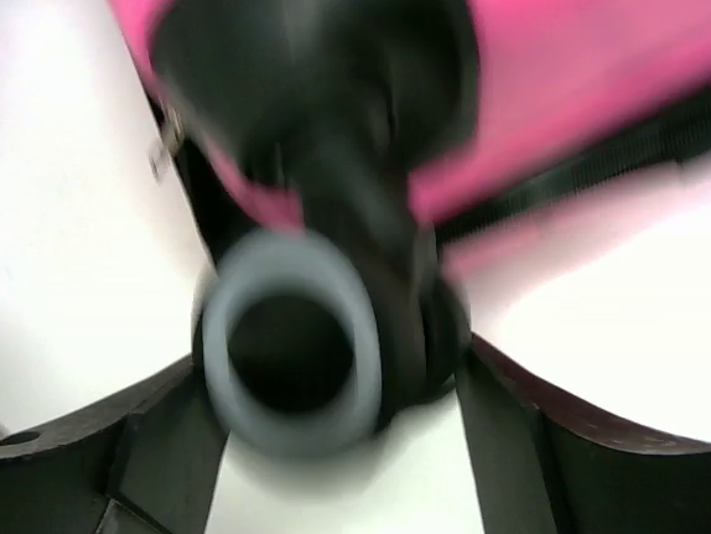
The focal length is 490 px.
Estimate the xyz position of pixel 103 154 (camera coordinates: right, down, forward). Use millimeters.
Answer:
(-195, -87, 383)

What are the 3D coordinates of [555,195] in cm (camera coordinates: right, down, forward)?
(7.7, -2.8, 18.7)

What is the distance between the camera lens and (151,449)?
8.6 cm

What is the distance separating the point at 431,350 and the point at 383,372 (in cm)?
2.0

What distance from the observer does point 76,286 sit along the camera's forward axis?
1.190 ft

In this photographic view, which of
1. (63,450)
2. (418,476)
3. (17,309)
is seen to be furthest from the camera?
(17,309)

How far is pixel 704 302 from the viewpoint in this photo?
0.28 m

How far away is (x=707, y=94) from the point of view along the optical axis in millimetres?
171

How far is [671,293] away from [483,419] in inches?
9.25

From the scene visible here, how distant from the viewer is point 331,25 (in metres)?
0.11

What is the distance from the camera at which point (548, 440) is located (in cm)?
7.3

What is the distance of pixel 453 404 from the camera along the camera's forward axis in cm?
28.8

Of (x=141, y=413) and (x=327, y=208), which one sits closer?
(x=141, y=413)

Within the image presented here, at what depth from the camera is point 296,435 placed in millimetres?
104

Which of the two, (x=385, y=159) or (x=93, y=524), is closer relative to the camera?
(x=93, y=524)

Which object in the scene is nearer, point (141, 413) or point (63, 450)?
point (63, 450)

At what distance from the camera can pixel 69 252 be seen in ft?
1.22

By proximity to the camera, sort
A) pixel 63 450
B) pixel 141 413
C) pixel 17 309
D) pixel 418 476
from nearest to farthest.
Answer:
pixel 63 450 → pixel 141 413 → pixel 418 476 → pixel 17 309

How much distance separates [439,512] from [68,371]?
0.891ft

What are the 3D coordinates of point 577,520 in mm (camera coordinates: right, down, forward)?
(29, 33, 62)

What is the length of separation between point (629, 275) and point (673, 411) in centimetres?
8.1

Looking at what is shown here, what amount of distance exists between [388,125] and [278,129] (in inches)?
1.06

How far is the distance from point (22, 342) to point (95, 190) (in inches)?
4.92
